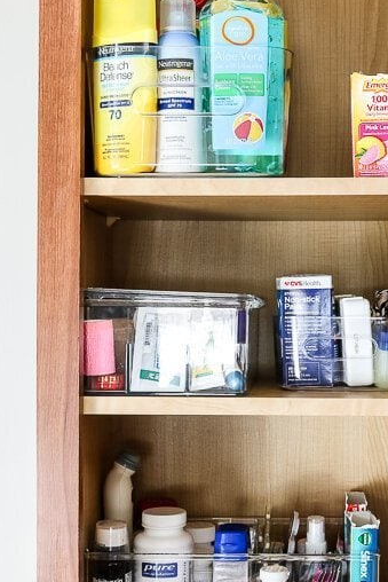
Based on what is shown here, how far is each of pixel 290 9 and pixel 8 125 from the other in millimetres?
380

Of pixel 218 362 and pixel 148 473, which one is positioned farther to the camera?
pixel 148 473

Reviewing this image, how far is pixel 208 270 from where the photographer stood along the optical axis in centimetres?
106

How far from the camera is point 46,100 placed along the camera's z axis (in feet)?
2.70

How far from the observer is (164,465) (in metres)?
1.04

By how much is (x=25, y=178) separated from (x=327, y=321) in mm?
395

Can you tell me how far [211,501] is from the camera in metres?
1.03

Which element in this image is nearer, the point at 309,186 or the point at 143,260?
the point at 309,186

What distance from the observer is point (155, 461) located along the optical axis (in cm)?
104

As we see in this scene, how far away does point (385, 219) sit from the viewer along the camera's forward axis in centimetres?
103

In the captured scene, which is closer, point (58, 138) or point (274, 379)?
point (58, 138)

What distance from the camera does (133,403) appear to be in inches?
32.2

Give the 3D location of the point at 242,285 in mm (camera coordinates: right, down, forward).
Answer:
(61, -6, 1051)

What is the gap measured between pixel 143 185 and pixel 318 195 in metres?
0.17

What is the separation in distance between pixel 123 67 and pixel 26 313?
0.31 m

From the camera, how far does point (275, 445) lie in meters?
1.03

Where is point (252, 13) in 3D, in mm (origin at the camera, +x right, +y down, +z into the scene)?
(59, -277, 847)

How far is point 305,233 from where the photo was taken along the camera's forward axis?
105cm

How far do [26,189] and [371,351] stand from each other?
443mm

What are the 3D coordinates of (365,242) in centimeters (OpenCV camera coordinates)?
(22, -6, 104)

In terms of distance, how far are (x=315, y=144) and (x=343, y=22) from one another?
0.52ft
